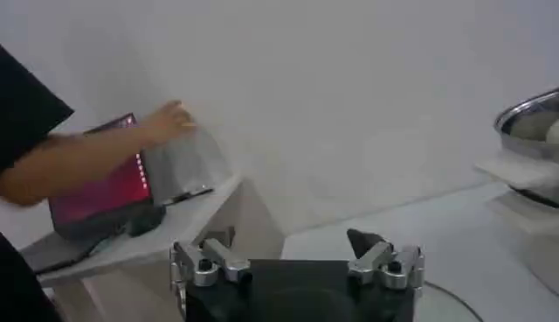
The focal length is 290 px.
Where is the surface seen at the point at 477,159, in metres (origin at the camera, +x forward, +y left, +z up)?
(0.671, -0.462, 0.012)

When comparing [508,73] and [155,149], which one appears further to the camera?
[155,149]

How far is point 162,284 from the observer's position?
0.91 m

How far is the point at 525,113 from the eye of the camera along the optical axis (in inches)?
16.60

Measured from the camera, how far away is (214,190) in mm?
699

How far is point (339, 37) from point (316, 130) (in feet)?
0.72

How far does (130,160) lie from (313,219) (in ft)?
1.73

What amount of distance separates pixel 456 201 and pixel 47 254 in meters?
0.92

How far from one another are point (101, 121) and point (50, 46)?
0.24m

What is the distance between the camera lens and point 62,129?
34.00 inches

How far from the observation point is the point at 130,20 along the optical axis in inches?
29.10

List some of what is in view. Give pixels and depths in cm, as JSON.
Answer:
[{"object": "laptop", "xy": [97, 197], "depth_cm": 82.2}]

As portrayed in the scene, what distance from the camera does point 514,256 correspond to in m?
0.45

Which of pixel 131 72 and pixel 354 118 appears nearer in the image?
pixel 354 118

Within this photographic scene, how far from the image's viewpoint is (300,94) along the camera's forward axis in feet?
2.31

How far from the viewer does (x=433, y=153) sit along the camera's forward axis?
2.241ft

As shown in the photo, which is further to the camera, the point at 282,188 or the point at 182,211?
the point at 282,188

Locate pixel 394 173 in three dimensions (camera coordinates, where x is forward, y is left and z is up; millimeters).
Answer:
(710, -281, -22)
